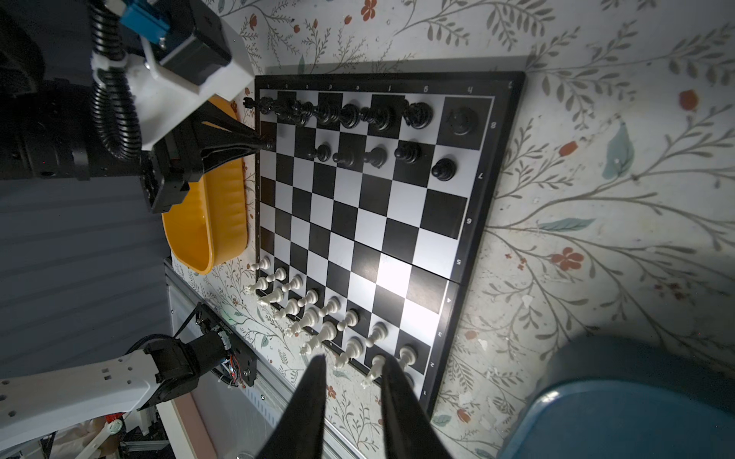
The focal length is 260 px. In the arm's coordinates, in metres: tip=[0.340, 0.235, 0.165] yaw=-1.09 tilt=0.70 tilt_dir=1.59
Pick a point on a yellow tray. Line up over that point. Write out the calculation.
Yellow tray: at (218, 199)
Spot straight below the gripper: (456, 264)
Gap right in the picture ~ -0.304 m
Gap up in the picture ~ 0.035 m
Picture right, in the arm's axes = (cos(yaw), sin(yaw)) = (cos(-1.09), sin(-1.09)) = (0.462, -0.887)
Picture up, in the arm's axes = (-sin(yaw), cos(yaw)) = (0.887, 0.462)
Move = gap right * picture right + gap up * picture up = -0.304 * (0.462, -0.887) + 0.035 * (0.887, 0.462) = (-0.109, 0.286) m
Target = tip + move = (0.340, 0.235) + (-0.109, 0.286) = (0.231, 0.521) m
Distance to move = sqrt((-0.109)**2 + 0.286**2) = 0.306 m
Lined up before moving (within 0.02 m)? 0.306 >= 0.02, so no
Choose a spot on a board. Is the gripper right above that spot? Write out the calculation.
Board: at (376, 233)
Spot straight below the gripper: (456, 264)
Gap right in the picture ~ -0.075 m
Gap up in the picture ~ 0.014 m
Picture right, in the arm's axes = (cos(yaw), sin(yaw)) = (cos(-1.09), sin(-1.09)) = (0.462, -0.887)
Picture up, in the arm's axes = (-sin(yaw), cos(yaw)) = (0.887, 0.462)
Move = gap right * picture right + gap up * picture up = -0.075 * (0.462, -0.887) + 0.014 * (0.887, 0.462) = (-0.022, 0.073) m
Target = tip + move = (0.340, 0.235) + (-0.022, 0.073) = (0.318, 0.308) m
Distance to move = sqrt((-0.022)**2 + 0.073**2) = 0.076 m
Lined up (within 0.02 m)? 0.076 >= 0.02, so no
